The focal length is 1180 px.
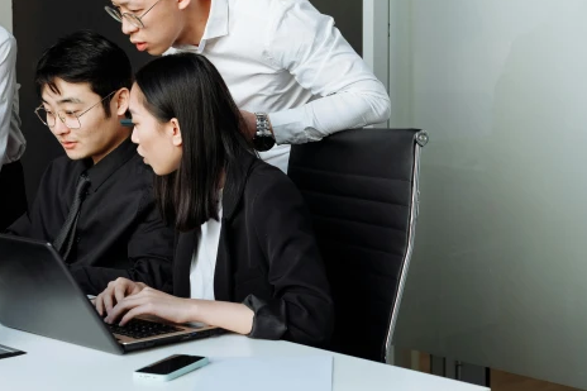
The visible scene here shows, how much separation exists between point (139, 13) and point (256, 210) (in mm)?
627

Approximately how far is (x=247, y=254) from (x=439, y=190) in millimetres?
1144

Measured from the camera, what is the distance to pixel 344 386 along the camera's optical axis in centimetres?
169

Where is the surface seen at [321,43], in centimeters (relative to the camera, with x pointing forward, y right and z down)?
(264, 6, -34)

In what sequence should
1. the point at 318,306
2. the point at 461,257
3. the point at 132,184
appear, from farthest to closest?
the point at 461,257
the point at 132,184
the point at 318,306

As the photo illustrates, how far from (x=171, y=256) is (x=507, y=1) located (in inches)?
44.3

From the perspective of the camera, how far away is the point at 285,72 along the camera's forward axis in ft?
9.06

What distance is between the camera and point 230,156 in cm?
222

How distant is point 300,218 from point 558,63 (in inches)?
42.2

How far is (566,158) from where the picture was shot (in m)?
2.94

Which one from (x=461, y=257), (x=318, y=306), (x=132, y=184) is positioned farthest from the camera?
(x=461, y=257)

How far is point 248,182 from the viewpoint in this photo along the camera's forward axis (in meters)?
2.21

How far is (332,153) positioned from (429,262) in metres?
1.02

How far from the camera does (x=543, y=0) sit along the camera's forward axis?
295 cm

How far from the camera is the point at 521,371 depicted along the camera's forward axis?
3.15 m

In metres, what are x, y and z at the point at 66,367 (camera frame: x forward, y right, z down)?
(1.82, -0.35, 0.26)

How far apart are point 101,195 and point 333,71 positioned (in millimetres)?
625

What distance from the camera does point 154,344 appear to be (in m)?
1.93

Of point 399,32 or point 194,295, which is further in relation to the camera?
point 399,32

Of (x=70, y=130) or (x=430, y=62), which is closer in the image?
(x=70, y=130)

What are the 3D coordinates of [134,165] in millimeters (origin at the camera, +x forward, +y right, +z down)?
(2764, -372, -71)

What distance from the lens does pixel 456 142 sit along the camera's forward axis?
3.20 meters

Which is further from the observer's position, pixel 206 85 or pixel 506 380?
pixel 506 380
